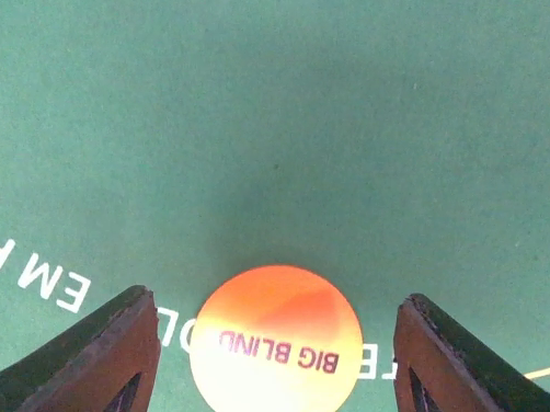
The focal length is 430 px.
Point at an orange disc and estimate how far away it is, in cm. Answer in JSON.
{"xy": [277, 342], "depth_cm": 12.1}
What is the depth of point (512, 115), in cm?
12.4
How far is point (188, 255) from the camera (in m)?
0.12
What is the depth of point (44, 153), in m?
0.12
